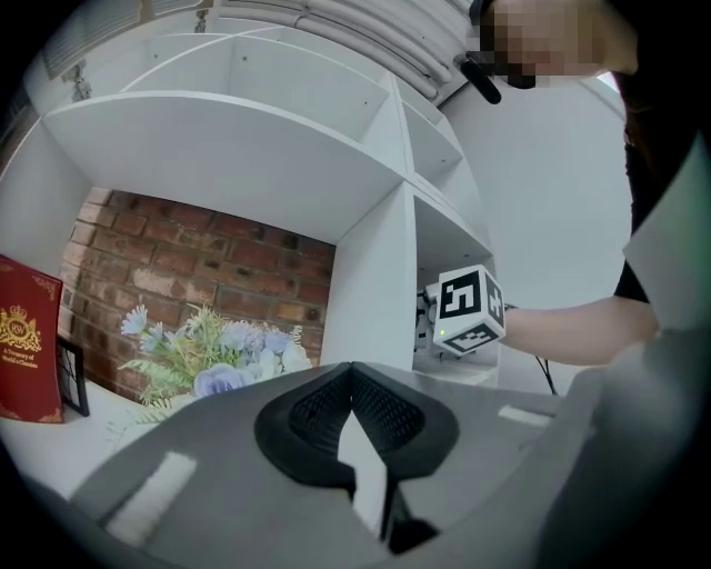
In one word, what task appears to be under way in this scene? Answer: Organizing
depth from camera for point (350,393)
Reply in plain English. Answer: It's 10.1 cm away.
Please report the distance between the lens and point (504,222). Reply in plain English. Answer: Looks like 57.3 cm.
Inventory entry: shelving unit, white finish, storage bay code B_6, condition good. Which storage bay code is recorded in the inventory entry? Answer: The recorded storage bay code is B_6.
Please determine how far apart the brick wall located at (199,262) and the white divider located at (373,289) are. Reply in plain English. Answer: ~39.2 cm
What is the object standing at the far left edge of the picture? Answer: It is a dark red book with gold lettering and a gold crest.
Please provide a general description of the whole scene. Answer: A wrist-mounted or hand-held camera looks past a black gripper toward a white shelving unit with several compartments. One compartment has a brick-patterned back and holds decorative items, including an arrangement of flowers. On the right, a person dressed in dark clothing extends an arm near a cube bearing black-and-white markers.
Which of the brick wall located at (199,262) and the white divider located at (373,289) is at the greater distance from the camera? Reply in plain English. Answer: Probably the brick wall.
